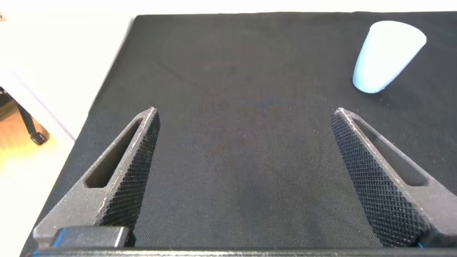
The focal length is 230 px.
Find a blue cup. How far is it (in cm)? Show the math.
Position in the image: (386, 53)
Opposite edges: (365, 39), (401, 70)
Size in pixels = √((401 − 365)² + (70 − 39)²) = 48 px
Real size ≈ 7.5 cm
Distance from the camera = focal length × real size ÷ size in pixels = 230 × 7.5 ÷ 48 = 35.9 cm
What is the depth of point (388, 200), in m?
0.079
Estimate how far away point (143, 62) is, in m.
0.478
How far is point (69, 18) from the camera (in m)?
0.437
